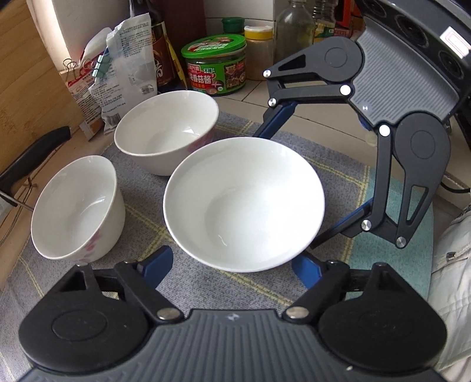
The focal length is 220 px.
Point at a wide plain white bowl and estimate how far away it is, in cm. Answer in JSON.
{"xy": [244, 203], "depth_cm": 17.4}
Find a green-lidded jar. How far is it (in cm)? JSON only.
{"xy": [215, 65], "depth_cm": 27.0}
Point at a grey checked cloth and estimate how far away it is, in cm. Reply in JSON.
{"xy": [338, 176], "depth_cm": 21.3}
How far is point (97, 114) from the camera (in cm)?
27.3
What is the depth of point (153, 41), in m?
0.25
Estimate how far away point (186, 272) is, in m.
0.17
